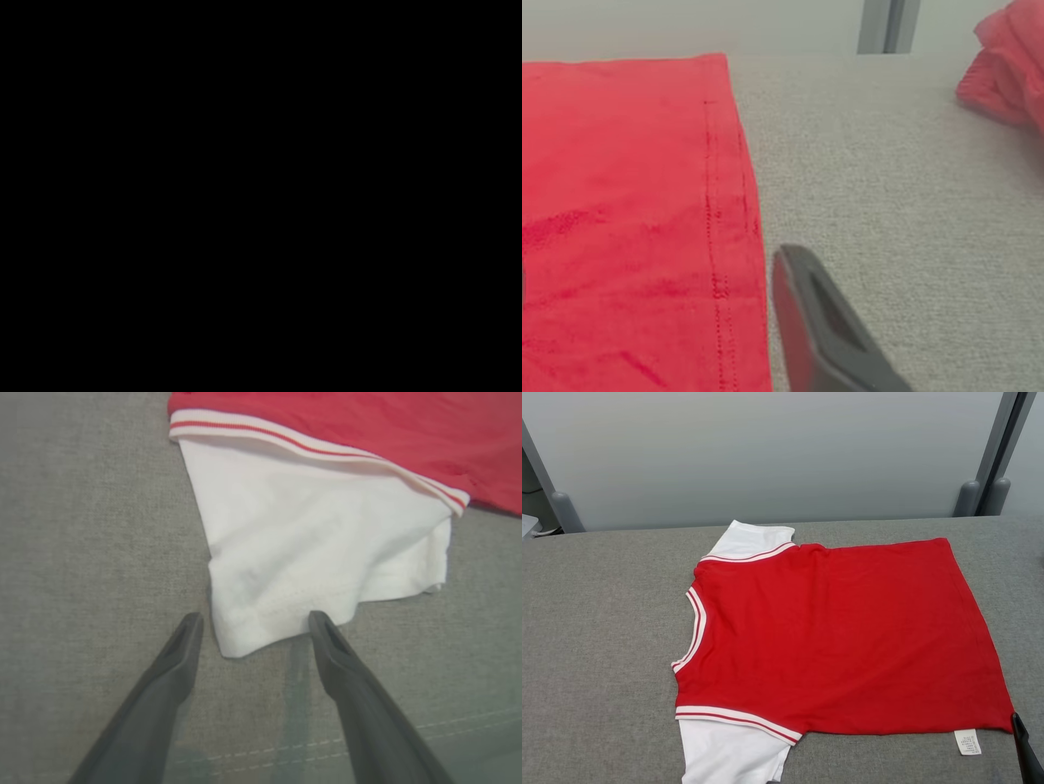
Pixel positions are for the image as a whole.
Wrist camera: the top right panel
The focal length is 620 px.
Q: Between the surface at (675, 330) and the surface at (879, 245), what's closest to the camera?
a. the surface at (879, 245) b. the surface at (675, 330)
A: b
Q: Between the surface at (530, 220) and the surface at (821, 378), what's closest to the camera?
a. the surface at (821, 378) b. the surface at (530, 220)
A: a
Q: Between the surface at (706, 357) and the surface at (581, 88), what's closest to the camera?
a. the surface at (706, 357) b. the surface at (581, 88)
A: a
